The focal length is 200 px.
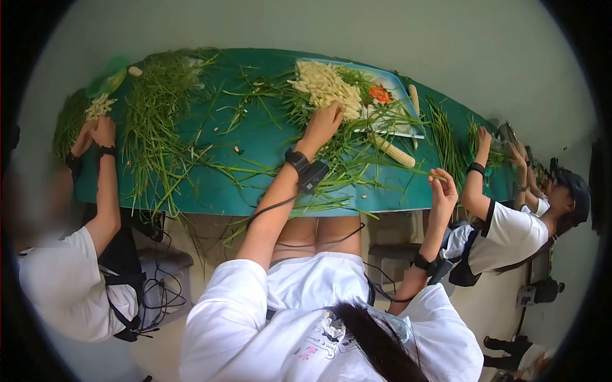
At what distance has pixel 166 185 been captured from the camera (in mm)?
380

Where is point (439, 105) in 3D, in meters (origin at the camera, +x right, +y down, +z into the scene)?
(0.615, -0.378, 0.699)

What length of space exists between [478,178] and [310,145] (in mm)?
526

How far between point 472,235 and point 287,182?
757mm

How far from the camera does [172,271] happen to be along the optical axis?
2.280ft

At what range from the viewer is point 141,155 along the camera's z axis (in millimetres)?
377

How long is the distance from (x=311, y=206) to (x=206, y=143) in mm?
305

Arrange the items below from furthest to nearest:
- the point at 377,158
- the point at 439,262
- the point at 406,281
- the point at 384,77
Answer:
the point at 384,77, the point at 377,158, the point at 406,281, the point at 439,262

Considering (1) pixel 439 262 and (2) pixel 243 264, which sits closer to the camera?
(2) pixel 243 264

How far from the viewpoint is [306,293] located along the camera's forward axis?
42.1cm

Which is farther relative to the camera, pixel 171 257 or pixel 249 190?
pixel 171 257

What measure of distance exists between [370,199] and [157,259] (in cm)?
86.8

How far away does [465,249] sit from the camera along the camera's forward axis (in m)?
0.557

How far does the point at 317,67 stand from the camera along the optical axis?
53.9cm

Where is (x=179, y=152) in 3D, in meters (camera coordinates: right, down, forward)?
(-0.321, -0.086, 0.413)

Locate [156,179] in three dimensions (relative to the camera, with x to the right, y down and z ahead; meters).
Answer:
(-0.371, -0.017, 0.379)

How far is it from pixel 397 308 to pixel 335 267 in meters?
0.203

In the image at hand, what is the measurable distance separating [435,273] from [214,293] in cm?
41.4

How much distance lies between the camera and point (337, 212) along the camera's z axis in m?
0.461

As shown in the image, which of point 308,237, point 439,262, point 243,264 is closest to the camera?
point 243,264

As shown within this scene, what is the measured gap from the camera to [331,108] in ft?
1.453

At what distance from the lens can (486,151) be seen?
44.4cm
